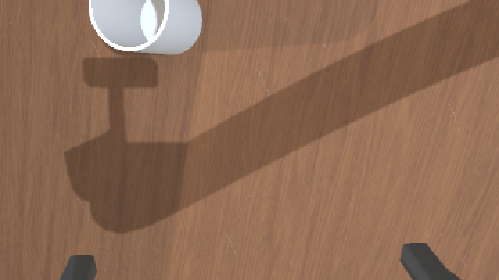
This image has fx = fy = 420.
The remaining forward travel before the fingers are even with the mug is 39 centimeters.
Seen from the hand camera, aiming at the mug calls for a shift up.
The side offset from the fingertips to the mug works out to 8 centimeters left.
